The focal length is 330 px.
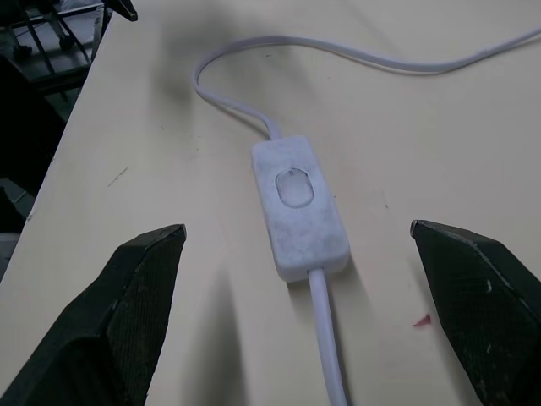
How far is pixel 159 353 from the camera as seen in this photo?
0.264 ft

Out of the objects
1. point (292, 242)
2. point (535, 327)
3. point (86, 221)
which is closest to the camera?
point (535, 327)

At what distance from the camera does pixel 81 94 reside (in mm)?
230

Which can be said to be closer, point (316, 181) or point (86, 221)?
point (316, 181)

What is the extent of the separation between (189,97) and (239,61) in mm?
48

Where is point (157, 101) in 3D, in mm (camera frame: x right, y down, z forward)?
(-70, -66, 216)

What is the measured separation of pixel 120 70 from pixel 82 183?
11.2cm

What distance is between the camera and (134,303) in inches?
2.61

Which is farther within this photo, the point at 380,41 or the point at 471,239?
the point at 380,41

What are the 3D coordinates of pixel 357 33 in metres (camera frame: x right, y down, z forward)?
(0.065, -0.120, 0.235)

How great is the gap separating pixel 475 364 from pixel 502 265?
23mm

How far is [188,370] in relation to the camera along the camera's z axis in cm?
11.3

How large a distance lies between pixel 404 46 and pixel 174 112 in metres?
0.155

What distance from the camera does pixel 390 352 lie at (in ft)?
0.355

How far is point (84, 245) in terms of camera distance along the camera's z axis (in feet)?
0.494

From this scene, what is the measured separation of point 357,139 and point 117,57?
201 mm

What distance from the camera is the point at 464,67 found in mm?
198

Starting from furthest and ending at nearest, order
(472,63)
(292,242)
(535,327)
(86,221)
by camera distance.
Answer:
(472,63), (86,221), (292,242), (535,327)

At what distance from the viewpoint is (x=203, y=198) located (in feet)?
0.525

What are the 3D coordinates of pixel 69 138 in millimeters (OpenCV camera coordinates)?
(-120, -40, 202)

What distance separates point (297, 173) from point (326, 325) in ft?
0.176

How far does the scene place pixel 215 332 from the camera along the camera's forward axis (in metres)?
0.120
